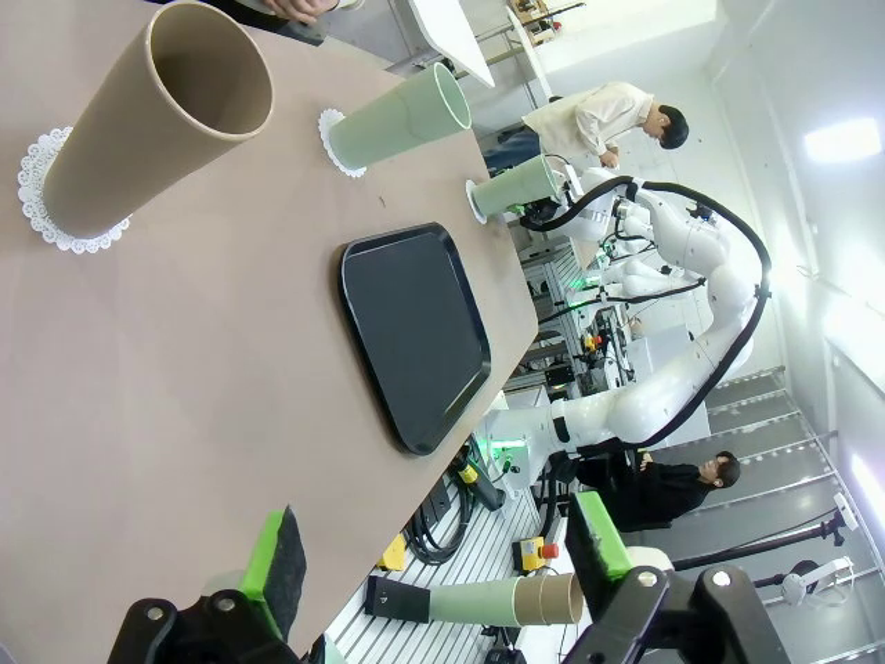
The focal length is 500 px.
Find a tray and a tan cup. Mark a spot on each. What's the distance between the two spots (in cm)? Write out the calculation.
Tray: at (416, 328), depth ≈ 65.6 cm
Tan cup: at (155, 116), depth ≈ 18.3 cm
Difference across the image ≈ 12.8 cm
Depth difference = 65.6 - 18.3 = 47.3 cm
Total distance = sqrt(difference across the image^2 + depth difference^2) = sqrt(12.8^2 + 47.3^2) = 49.0 cm
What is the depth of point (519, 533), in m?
1.17
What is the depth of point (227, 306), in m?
0.38
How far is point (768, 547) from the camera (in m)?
2.73
